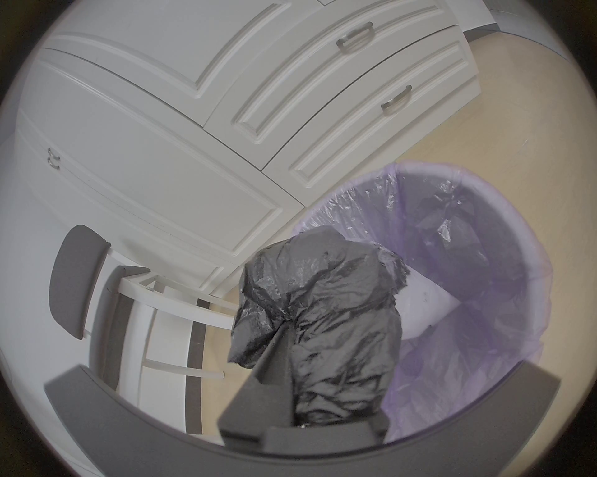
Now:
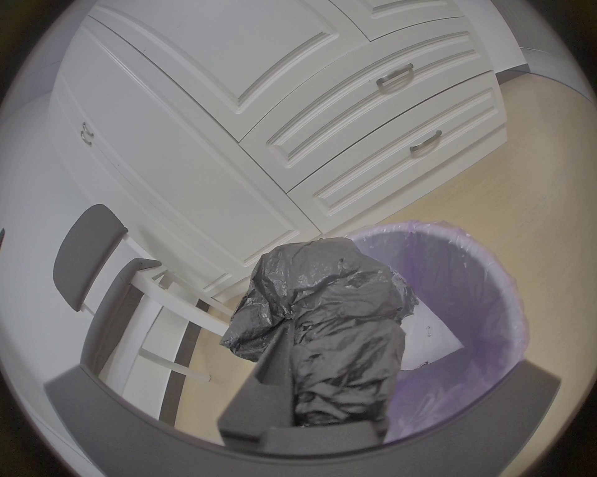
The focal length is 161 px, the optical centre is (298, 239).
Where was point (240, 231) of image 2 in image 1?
[222, 219]
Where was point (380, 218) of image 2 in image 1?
[362, 182]
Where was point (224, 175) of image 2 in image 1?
[195, 164]
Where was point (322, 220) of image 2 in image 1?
[303, 193]
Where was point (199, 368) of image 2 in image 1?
[211, 367]
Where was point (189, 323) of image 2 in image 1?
[194, 324]
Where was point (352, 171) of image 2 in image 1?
[325, 136]
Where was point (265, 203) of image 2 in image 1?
[241, 185]
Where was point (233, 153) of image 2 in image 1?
[199, 139]
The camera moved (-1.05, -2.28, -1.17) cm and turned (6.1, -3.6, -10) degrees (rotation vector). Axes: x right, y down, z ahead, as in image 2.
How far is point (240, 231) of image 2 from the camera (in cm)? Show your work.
Match in image 1: (222, 219)
Lens distortion: small
Without the rotation = (222, 219) rotated by (-6.1, 3.6, 10) degrees = (238, 225)
Shift in y = 225 − 231 = -6 px, too small to triangulate
Estimated depth ≈ 53.3 cm
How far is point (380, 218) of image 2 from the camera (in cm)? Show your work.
Match in image 1: (362, 182)
Lens distortion: small
Without the rotation = (362, 182) rotated by (-6.1, 3.6, 10) degrees = (380, 212)
Shift in y = 212 − 218 = -6 px, too small to triangulate
Estimated depth ≈ 48.6 cm
